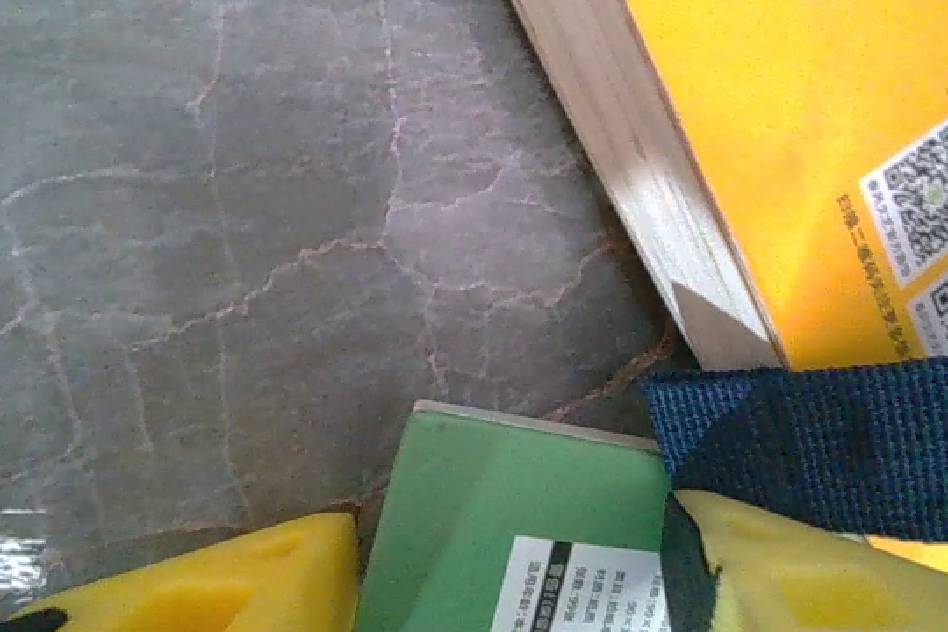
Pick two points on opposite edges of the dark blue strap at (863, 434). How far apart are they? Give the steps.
Actual size: about 1.9 cm
Endpoints: (858, 368), (871, 532)
Size in the image = sqrt((871 - 858)^2 + (532 - 368)^2) = 165 px
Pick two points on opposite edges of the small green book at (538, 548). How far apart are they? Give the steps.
Actual size: about 3.7 cm
Endpoints: (373, 548), (657, 548)
Size in the image = 657 - 373 = 284 px
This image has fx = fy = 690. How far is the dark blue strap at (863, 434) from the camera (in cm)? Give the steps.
Distance from the camera = focal length * actual size / size in the image = 690 * 1.9 / 165 = 7.9 cm
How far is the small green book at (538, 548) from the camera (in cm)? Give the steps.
Distance from the camera = focal length * actual size / size in the image = 690 * 3.7 / 284 = 9.0 cm
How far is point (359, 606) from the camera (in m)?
0.083
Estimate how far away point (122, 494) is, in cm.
8.5
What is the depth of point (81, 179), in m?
0.078
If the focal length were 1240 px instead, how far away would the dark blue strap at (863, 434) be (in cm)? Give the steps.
Distance from the camera = focal length * actual size / size in the image = 1240 * 1.9 / 165 = 14.3 cm
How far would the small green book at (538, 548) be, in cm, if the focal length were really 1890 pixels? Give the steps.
Distance from the camera = focal length * actual size / size in the image = 1890 * 3.7 / 284 = 24.6 cm
